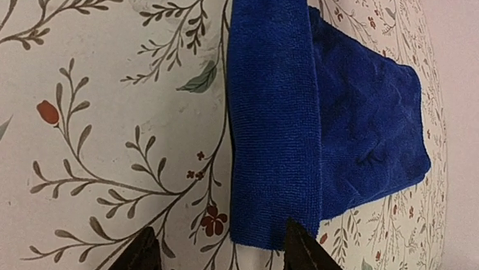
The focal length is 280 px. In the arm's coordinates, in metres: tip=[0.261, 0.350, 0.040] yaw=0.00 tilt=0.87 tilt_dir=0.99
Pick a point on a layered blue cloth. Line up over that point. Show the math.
Layered blue cloth: at (300, 68)
Where the gripper would land: (183, 223)
Error right in the picture ≈ 0.041 m
Error up in the picture ≈ 0.071 m
Picture right, in the arm's axes = (cos(yaw), sin(yaw)) = (cos(0.00), sin(0.00)) = (1.000, 0.000)
Picture up, in the arm's axes = (-sin(yaw), cos(yaw)) = (0.000, 1.000)
Move = error right × picture right + error up × picture up = 0.041 × (1.000, 0.000) + 0.071 × (0.000, 1.000) = (0.041, 0.071) m
New position = tip + move = (0.261, 0.350) + (0.041, 0.071) = (0.302, 0.421) m
Distance to move = √(0.041² + 0.071²) = 0.082 m
Lined up already (within 0.02 m)? 0.082 ≥ 0.02, so no
